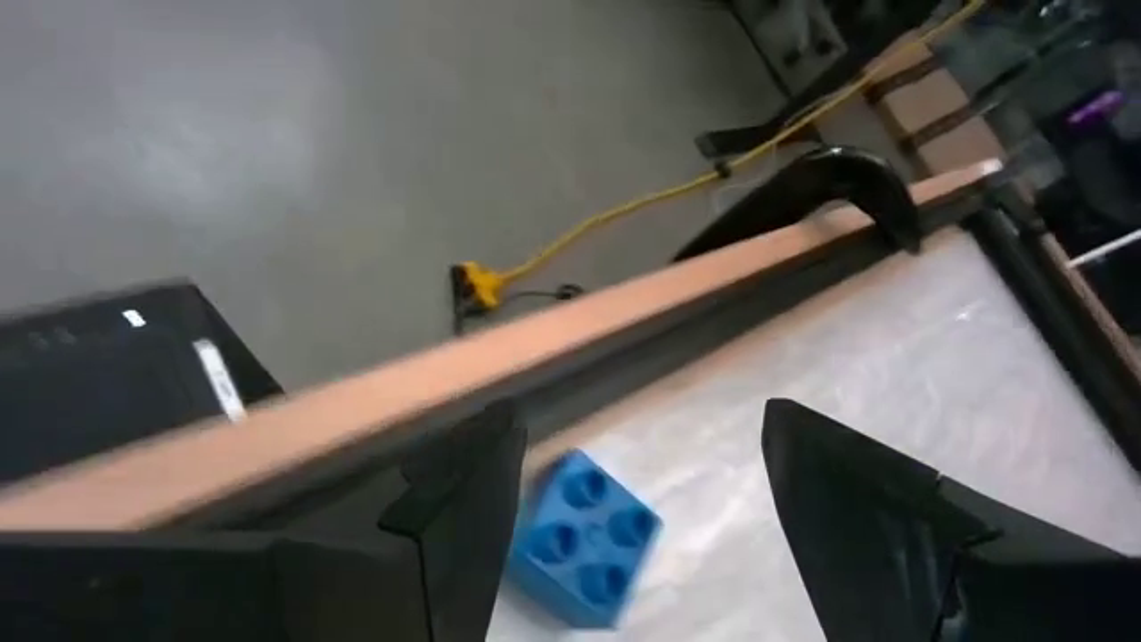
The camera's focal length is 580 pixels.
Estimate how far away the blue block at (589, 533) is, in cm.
14.8
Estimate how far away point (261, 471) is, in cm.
12.3
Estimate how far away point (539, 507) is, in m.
0.143
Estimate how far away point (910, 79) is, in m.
2.621
